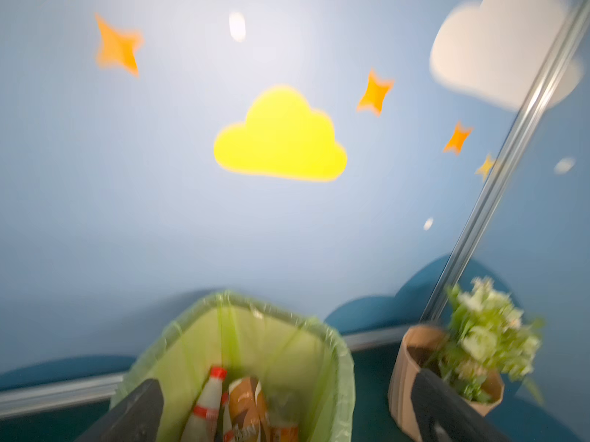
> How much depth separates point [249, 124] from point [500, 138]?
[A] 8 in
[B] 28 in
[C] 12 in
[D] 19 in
A
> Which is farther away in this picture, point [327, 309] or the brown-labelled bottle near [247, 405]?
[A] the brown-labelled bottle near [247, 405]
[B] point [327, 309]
B
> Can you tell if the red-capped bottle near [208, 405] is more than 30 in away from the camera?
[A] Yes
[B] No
B
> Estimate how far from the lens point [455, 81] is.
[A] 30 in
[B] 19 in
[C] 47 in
B
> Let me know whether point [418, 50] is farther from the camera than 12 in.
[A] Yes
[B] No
A
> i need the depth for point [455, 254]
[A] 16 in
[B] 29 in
B
